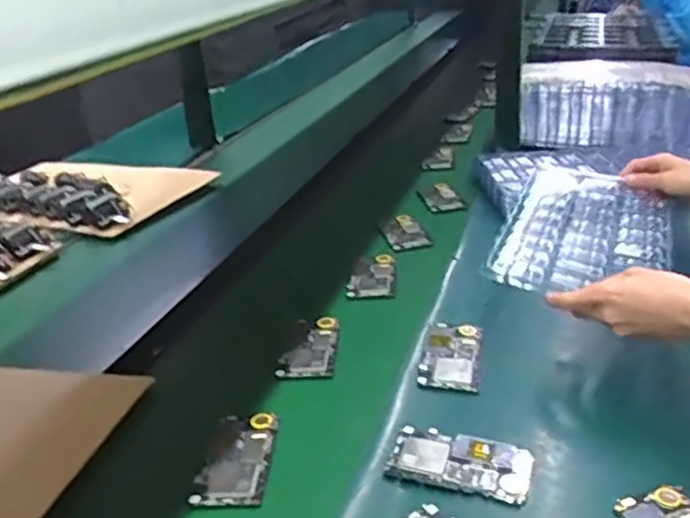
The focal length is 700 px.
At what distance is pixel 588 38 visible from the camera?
183.2 centimetres

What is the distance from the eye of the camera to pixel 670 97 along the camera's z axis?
1284 mm

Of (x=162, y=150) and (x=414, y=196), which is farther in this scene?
(x=162, y=150)

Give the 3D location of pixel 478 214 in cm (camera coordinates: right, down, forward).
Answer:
(22.3, -7.4, 115.6)

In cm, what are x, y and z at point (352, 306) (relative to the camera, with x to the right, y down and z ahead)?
(1.0, 6.3, 93.2)

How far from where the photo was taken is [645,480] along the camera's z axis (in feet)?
1.995

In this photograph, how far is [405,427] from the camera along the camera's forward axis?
674 mm

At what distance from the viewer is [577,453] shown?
2.134 ft

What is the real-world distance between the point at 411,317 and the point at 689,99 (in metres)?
0.779

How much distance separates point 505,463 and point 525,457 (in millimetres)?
21

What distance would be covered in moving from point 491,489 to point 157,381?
0.418m

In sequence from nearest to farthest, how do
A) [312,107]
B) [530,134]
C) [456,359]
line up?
1. [456,359]
2. [530,134]
3. [312,107]

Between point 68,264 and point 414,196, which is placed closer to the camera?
point 68,264

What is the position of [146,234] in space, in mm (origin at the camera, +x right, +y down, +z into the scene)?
(-350, -44, 1254)

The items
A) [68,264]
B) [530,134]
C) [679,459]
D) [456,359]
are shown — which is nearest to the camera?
[679,459]

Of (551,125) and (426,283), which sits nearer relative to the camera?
(426,283)

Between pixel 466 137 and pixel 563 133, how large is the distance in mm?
251

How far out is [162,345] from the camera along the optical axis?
0.868 metres

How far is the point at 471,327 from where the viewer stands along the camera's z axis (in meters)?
0.830

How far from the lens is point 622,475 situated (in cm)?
61.3

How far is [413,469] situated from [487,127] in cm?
104.8

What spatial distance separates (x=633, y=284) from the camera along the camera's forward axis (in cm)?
67.8

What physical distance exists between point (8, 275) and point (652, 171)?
951 mm
